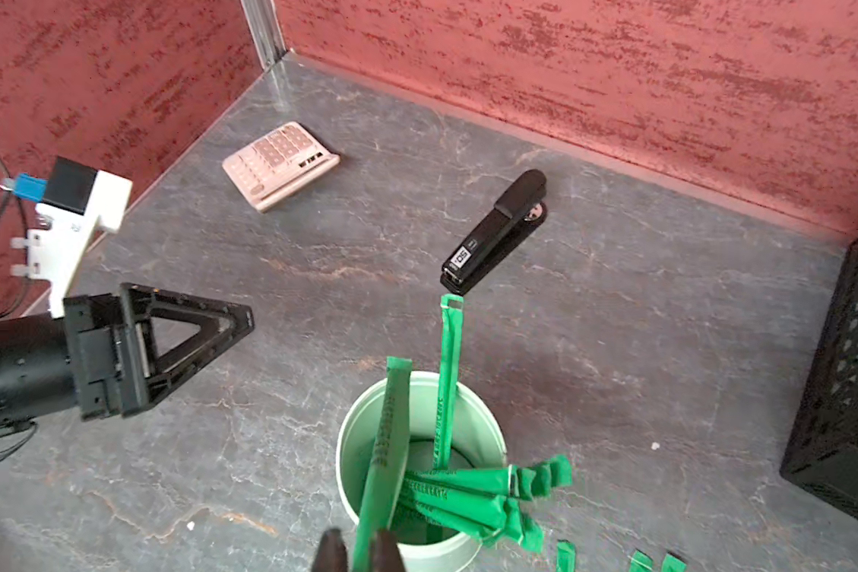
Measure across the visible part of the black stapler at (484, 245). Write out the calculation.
Real size ~ 14.6 cm
Edge pixels: (444, 286), (545, 185)
Apparent size = sqrt((545 - 444)**2 + (286 - 185)**2) = 143 px
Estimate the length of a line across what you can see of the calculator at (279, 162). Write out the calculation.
Real size ~ 11.9 cm
Edge pixels: (238, 189), (316, 140)
Apparent size = sqrt((316 - 238)**2 + (189 - 140)**2) = 92 px
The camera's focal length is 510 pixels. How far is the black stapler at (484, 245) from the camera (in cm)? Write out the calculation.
Depth = focal length * real size / apparent size = 510 * 14.6 / 143 = 52.1 cm
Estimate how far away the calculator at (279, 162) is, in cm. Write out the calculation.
Depth = focal length * real size / apparent size = 510 * 11.9 / 92 = 66.0 cm
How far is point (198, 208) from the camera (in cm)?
67.6
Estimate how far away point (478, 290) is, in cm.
55.6
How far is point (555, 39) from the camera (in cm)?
58.0
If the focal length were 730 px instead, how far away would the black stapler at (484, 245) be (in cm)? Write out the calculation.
Depth = focal length * real size / apparent size = 730 * 14.6 / 143 = 74.5 cm
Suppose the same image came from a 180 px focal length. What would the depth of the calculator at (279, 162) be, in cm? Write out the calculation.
Depth = focal length * real size / apparent size = 180 * 11.9 / 92 = 23.3 cm
